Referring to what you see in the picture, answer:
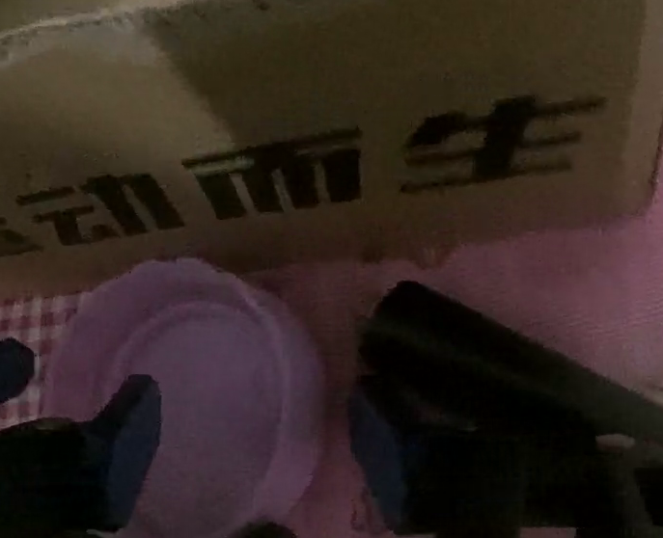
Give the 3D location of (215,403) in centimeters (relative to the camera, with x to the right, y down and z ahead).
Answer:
(-2.5, 3.0, 15.7)

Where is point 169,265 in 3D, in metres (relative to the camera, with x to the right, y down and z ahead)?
(-0.036, -0.001, 0.160)

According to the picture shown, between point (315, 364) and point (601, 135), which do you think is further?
point (315, 364)

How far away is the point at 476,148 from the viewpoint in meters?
0.12

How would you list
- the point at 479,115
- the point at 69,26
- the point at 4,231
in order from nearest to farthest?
the point at 69,26
the point at 479,115
the point at 4,231

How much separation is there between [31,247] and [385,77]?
10.6 cm

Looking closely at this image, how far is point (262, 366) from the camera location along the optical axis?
0.510 feet

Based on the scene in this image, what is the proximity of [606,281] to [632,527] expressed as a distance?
0.10 m

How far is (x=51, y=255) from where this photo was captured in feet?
0.56

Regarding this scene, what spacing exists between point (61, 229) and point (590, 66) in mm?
115

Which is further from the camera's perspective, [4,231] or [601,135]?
[4,231]

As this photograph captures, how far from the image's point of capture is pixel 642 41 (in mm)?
93

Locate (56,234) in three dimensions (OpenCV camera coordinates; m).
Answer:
(-0.063, -0.008, 0.159)

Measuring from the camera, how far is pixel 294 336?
155 mm

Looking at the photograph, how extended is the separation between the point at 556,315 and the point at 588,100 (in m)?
0.07

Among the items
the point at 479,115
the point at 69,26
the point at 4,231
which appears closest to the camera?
the point at 69,26

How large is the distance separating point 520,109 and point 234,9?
5.0 cm

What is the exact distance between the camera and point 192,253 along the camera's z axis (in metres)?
0.17

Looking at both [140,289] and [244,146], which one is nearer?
[244,146]

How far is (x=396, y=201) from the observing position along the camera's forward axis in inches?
5.76

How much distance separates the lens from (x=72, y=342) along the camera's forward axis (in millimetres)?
162

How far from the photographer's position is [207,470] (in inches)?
5.91

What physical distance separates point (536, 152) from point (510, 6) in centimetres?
4.5
